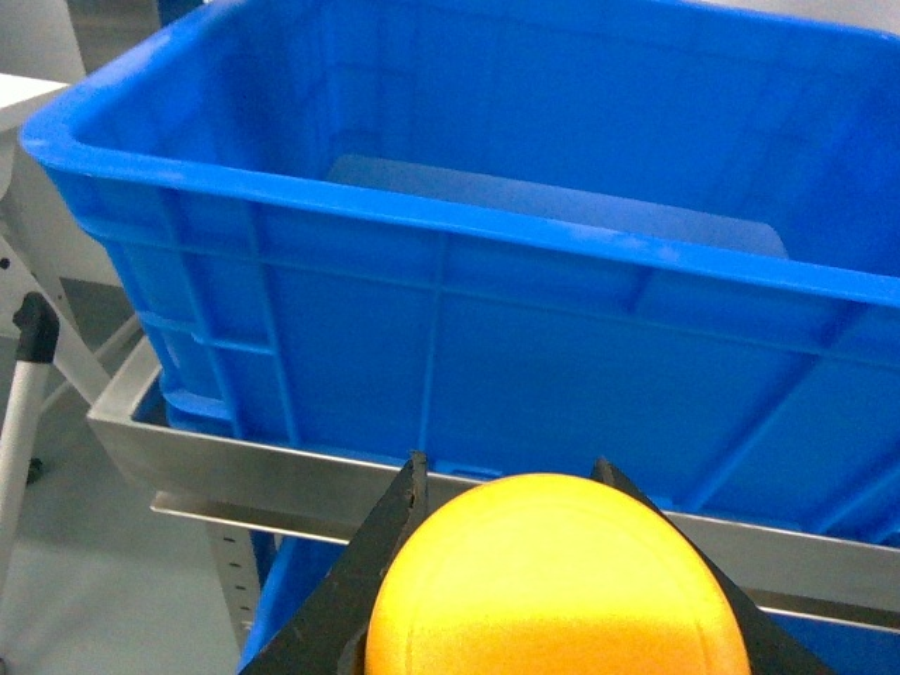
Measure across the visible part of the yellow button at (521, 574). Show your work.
Actual size ~ 3.7 cm
Endpoints: (387, 574), (710, 574)
Size in pixels = 710 - 387 = 323 px
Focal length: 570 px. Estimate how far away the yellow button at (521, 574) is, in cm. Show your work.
Distance = focal length * actual size / size in pixels = 570 * 3.7 / 323 = 6.5 cm
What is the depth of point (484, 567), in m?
0.064
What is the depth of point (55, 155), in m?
0.176
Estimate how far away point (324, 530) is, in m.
0.309
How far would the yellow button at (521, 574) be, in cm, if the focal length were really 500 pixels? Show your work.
Distance = focal length * actual size / size in pixels = 500 * 3.7 / 323 = 5.7 cm
